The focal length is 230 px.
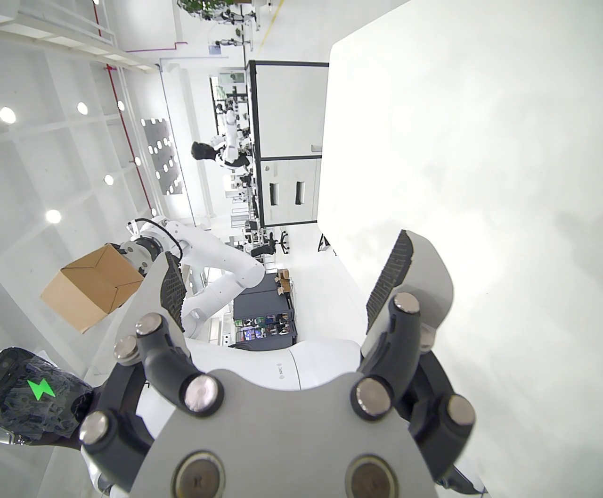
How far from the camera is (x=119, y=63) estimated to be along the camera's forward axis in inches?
200.31

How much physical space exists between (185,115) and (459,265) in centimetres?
736.3

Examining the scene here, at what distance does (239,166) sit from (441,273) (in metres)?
2.506

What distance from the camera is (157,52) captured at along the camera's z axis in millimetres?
5326

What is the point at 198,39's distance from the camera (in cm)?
526.6

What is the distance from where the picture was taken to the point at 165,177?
21.626ft

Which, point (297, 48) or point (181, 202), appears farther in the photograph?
point (181, 202)

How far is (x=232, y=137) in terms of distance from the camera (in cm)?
205.5

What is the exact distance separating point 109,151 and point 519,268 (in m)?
7.092

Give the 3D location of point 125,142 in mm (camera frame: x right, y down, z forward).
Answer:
(-4419, -2561, 5751)

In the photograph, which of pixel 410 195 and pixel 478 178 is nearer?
pixel 478 178

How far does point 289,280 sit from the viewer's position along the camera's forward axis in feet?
19.174

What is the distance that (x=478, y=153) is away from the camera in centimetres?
26.3

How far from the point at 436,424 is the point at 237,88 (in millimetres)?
6953

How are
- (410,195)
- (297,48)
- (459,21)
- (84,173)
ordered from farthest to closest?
(84,173) → (297,48) → (410,195) → (459,21)

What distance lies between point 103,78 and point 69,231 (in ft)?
12.721

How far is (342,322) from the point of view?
2.846 meters

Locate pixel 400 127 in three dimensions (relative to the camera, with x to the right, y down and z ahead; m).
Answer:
(0.191, -0.203, 0.397)

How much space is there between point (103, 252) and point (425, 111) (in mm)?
529

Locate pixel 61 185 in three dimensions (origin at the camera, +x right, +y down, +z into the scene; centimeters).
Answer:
(-420.5, -99.0, 385.2)

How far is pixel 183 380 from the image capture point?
0.207 feet

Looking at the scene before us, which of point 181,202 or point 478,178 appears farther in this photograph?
point 181,202

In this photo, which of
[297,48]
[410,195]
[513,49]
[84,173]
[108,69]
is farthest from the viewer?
[108,69]
